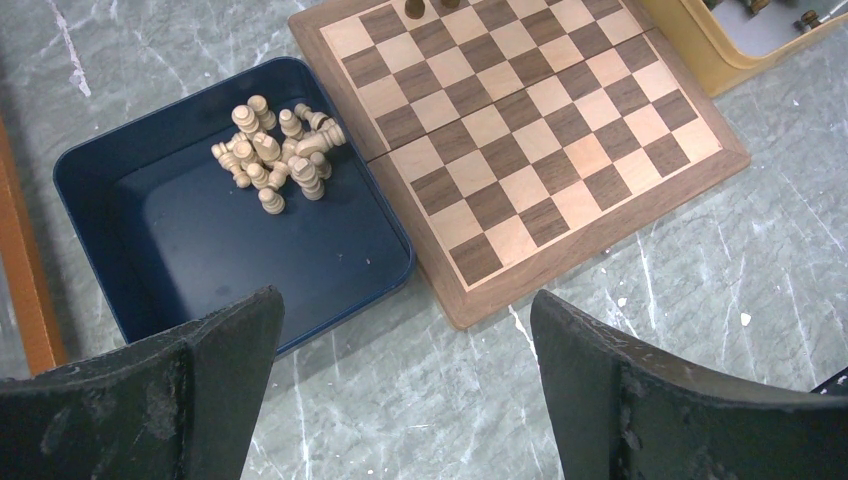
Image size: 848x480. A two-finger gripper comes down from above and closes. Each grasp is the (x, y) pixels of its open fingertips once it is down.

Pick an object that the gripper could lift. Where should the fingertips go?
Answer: [[254, 225], [339, 182]]

